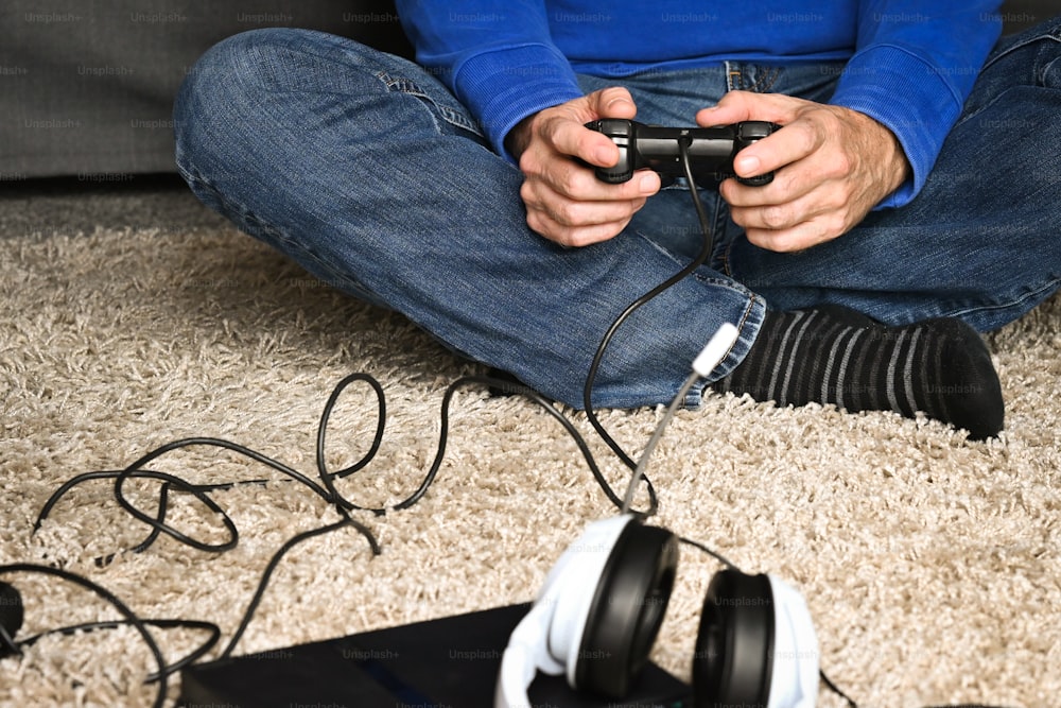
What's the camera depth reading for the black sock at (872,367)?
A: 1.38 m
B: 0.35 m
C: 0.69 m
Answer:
A
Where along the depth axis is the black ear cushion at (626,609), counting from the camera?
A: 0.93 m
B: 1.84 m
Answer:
A
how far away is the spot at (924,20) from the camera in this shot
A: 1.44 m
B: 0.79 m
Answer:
A
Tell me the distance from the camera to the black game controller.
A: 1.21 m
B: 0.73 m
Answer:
A
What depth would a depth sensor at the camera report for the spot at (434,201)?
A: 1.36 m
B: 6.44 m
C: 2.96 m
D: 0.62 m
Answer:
A
